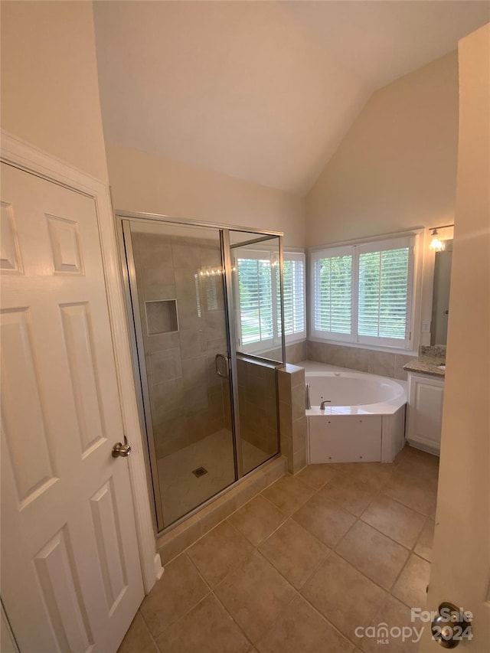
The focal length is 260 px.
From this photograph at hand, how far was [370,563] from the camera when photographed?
1.57 metres

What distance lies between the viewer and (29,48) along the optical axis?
2.92ft

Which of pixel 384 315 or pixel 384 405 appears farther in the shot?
pixel 384 315

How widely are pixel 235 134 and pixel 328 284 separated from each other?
206 cm

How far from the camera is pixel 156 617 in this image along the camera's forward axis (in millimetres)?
1355

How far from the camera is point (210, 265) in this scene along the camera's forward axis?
2.51 metres

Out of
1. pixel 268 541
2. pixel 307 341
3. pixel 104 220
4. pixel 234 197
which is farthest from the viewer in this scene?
pixel 307 341

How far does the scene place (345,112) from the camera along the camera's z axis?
270cm

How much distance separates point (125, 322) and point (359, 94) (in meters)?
3.15

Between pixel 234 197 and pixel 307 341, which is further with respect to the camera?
pixel 307 341

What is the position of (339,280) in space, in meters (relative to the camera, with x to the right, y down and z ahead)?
(1.23, -0.60, 3.41)

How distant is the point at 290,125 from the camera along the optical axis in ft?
8.20

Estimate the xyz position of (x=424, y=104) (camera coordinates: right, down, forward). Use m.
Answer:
(1.67, -2.07, 2.44)

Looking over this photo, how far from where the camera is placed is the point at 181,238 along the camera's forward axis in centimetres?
247

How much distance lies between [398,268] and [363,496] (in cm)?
228

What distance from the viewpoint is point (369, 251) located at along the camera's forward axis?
308 cm

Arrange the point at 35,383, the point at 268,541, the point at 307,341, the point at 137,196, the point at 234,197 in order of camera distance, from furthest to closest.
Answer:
1. the point at 307,341
2. the point at 234,197
3. the point at 137,196
4. the point at 268,541
5. the point at 35,383

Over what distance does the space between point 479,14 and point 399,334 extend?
2537 millimetres

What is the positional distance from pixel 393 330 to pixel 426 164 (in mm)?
1692

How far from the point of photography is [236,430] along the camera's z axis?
229 centimetres

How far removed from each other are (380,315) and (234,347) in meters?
1.90

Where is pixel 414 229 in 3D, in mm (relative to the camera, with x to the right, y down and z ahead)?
(1765, -1012, 2725)

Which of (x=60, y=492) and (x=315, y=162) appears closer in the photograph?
(x=60, y=492)
